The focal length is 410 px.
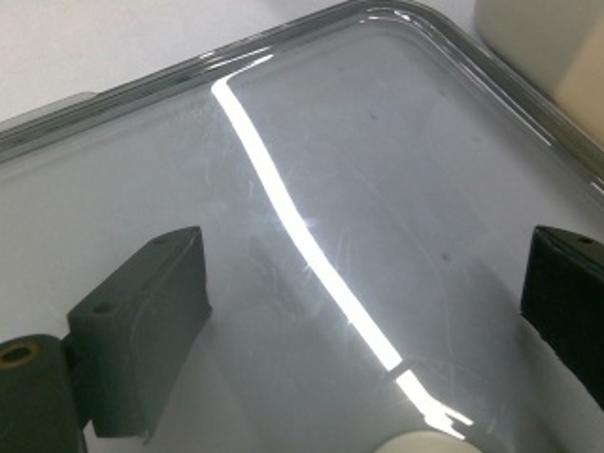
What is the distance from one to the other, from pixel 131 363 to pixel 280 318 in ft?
0.162

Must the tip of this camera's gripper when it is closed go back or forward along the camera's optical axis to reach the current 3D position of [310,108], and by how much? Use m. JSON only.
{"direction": "forward", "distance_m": 0.027}

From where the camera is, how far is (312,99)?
0.461ft

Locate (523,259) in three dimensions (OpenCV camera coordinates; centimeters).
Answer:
(6.1, 0.9, 10.9)

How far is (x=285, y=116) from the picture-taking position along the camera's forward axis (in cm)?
13.7

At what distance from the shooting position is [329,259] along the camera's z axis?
112 mm

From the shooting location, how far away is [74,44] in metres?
0.162

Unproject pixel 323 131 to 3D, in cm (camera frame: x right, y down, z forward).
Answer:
(0.7, -3.1, 13.3)

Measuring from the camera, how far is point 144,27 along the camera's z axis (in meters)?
0.165

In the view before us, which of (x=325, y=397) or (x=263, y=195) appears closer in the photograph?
(x=325, y=397)

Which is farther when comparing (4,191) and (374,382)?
(4,191)

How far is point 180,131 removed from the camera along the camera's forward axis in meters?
0.136

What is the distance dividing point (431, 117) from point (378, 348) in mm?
79

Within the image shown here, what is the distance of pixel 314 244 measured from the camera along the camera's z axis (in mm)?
114

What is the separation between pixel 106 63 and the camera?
15.6 cm

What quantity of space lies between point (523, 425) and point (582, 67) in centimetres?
10.3

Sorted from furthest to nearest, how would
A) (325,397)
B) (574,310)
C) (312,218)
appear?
(312,218)
(325,397)
(574,310)

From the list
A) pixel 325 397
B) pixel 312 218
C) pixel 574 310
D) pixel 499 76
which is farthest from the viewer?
pixel 499 76

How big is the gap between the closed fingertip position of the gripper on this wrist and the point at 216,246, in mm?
40

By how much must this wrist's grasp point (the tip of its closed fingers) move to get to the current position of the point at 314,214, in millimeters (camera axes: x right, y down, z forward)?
(-12, -10, 7)

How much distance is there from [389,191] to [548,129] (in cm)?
5.8

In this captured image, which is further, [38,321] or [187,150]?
[187,150]

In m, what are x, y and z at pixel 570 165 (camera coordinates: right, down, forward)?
(0.084, -0.019, 0.122)

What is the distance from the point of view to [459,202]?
0.388 ft

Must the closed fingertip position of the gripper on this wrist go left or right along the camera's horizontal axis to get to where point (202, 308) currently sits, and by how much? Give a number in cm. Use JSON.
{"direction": "left", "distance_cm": 4.0}

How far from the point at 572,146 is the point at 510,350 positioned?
0.232 ft

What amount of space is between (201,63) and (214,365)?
0.106m
